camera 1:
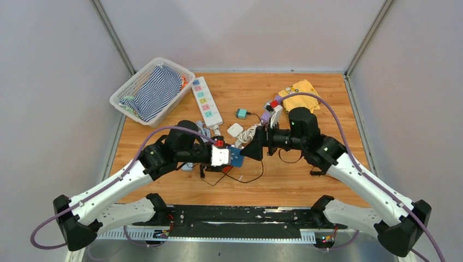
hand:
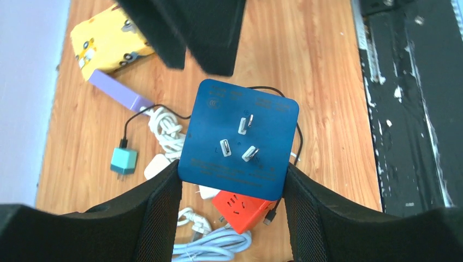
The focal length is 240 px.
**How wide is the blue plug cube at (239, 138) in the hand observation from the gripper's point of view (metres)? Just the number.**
0.058

